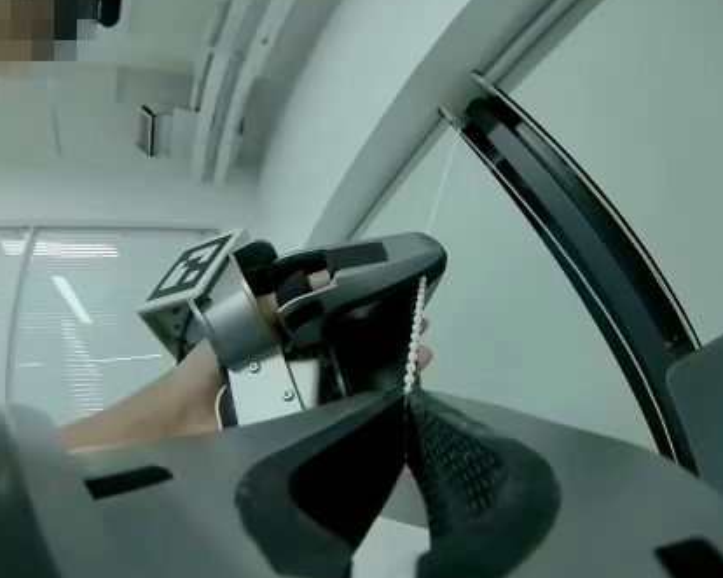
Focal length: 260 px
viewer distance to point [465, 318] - 66.5 centimeters.
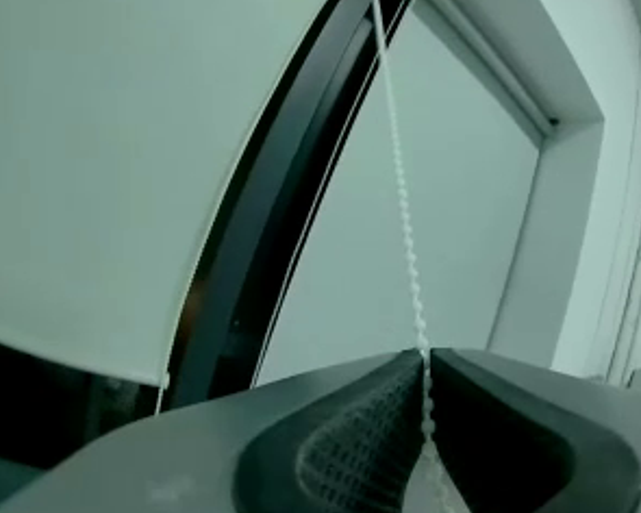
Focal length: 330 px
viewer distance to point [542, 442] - 5.7 centimeters.
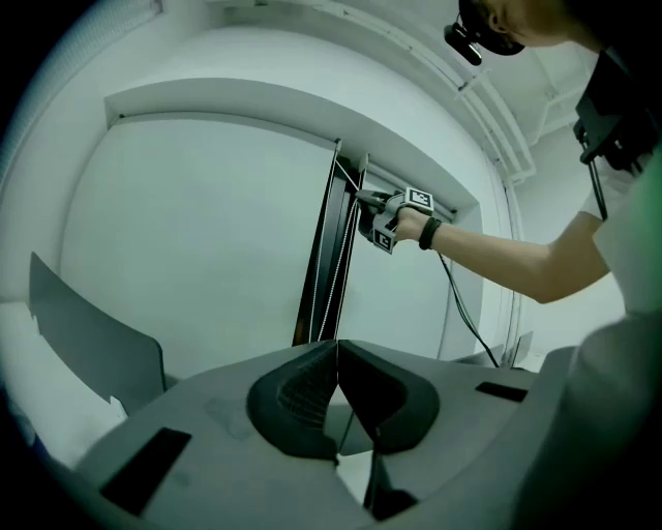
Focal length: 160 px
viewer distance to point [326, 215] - 61.3 centimeters.
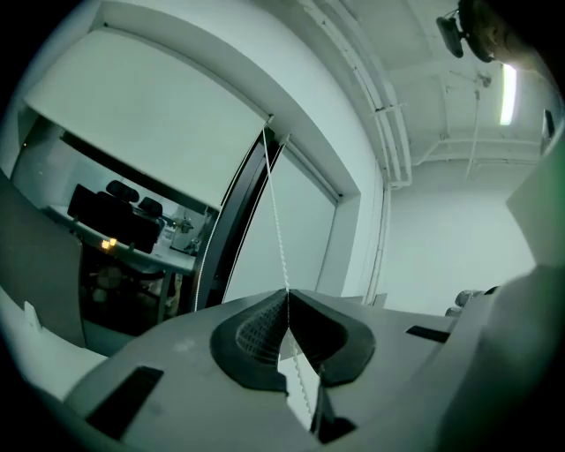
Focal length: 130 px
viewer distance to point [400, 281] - 141.7 centimeters.
